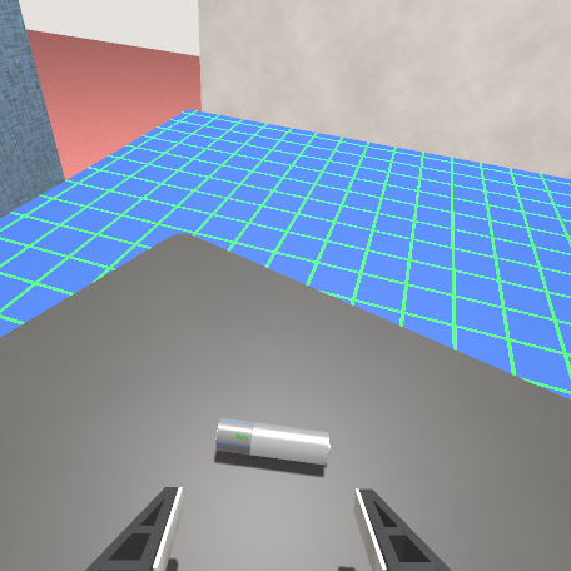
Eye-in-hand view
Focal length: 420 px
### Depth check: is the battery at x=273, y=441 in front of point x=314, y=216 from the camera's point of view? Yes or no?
yes

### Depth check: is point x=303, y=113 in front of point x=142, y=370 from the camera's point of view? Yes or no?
no

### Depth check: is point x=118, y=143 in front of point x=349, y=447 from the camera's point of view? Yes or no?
no

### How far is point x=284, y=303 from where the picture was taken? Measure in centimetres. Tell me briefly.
27.7cm from the camera.

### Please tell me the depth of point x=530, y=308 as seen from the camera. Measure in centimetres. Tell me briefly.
Point x=530, y=308 sits about 29.9cm away.

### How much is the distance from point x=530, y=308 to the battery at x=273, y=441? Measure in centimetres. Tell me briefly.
Estimated: 21.8cm.

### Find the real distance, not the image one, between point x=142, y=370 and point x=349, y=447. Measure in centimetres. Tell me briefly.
Roughly 11.5cm.

